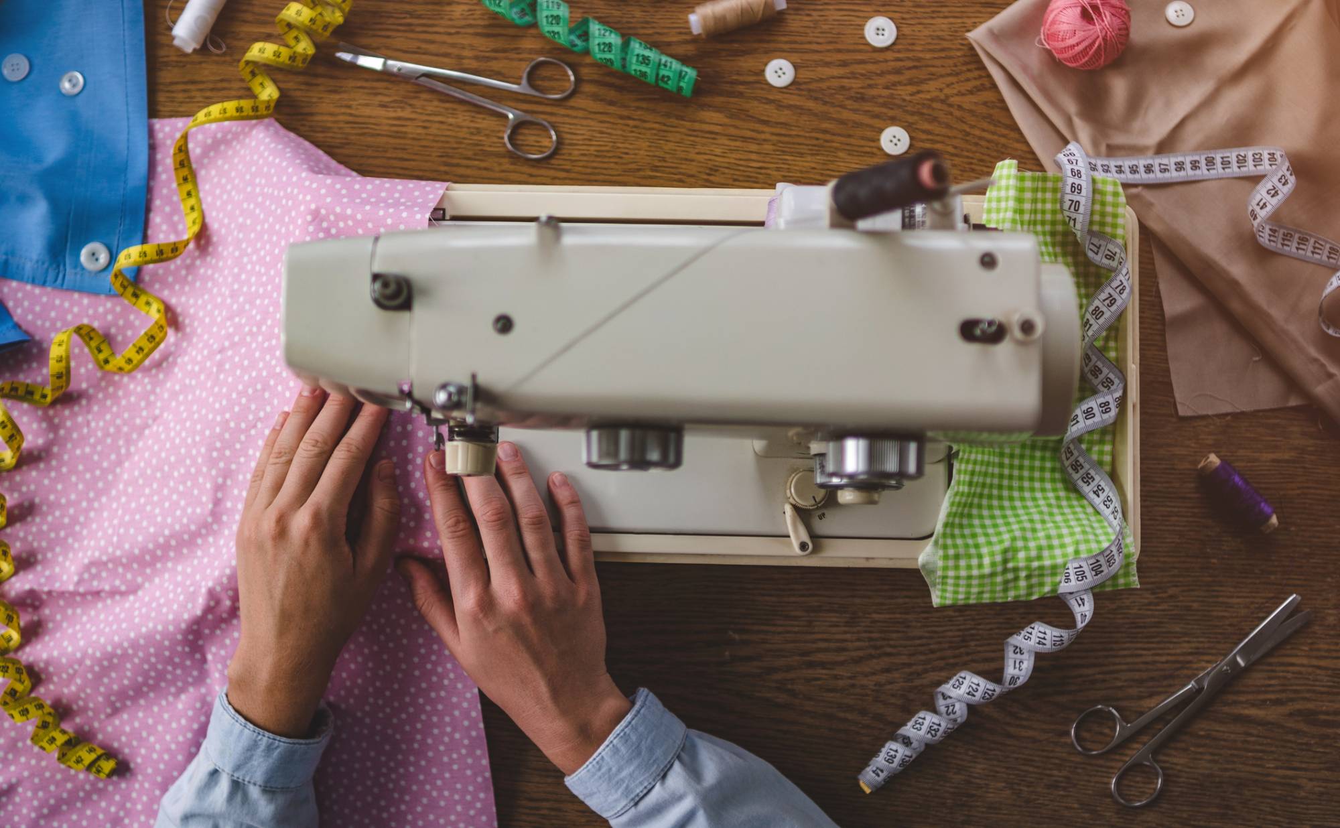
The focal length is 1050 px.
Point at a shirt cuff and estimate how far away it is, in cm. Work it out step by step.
Position in the image: (630, 757)
Edges: (588, 806), (668, 711)
Size in the image = √((668 − 588)² + (806 − 711)²) = 124 px
Actual size ≈ 7.1 cm
Distance from the camera = focal length × actual size / size in the image = 1050 × 7.1 / 124 = 60.1 cm
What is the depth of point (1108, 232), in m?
0.631
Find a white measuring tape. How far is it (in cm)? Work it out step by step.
Position in the image: (1081, 481)
Edges: (878, 786), (1081, 149)
Size in the image = √((1081 − 878)² + (786 − 149)²) = 669 px
Actual size ≈ 40.0 cm
Distance from the camera = focal length × actual size / size in the image = 1050 × 40.0 / 669 = 62.8 cm
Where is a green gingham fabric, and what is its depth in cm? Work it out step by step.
Position in the image: (1028, 478)
Edges: (1003, 599), (1060, 177)
Size in the image = √((1060 − 1003)² + (599 − 177)²) = 426 px
Actual size ≈ 25.1 cm
Distance from the camera = focal length × actual size / size in the image = 1050 × 25.1 / 426 = 61.9 cm
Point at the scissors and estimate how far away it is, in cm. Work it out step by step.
Position in the image: (453, 75)
Edges: (338, 51), (557, 134)
Size in the image = √((557 − 338)² + (134 − 51)²) = 234 px
Actual size ≈ 15.4 cm
Distance from the camera = focal length × actual size / size in the image = 1050 × 15.4 / 234 = 69.1 cm
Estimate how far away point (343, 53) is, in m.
0.686
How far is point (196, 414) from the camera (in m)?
0.640
